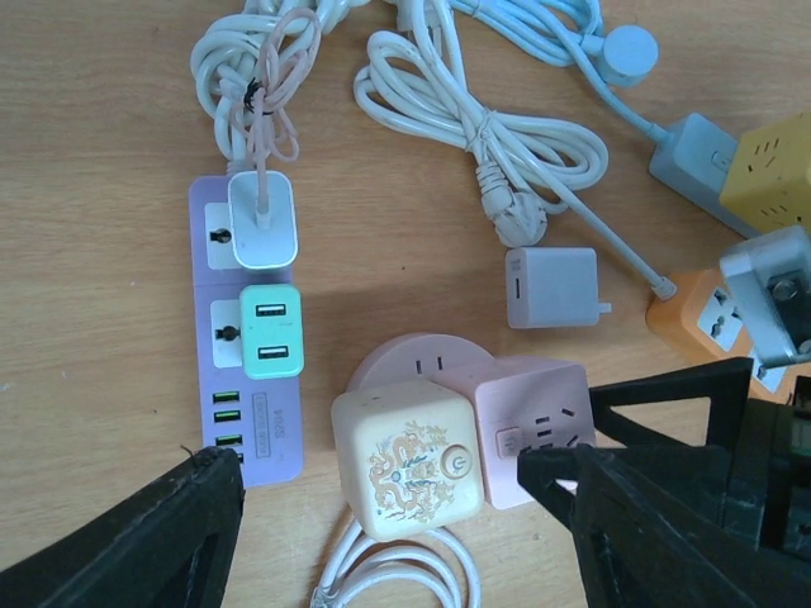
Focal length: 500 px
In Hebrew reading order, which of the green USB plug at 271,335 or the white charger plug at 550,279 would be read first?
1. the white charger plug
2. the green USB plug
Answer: 1
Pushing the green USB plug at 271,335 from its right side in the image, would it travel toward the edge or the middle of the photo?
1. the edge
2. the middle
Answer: 1
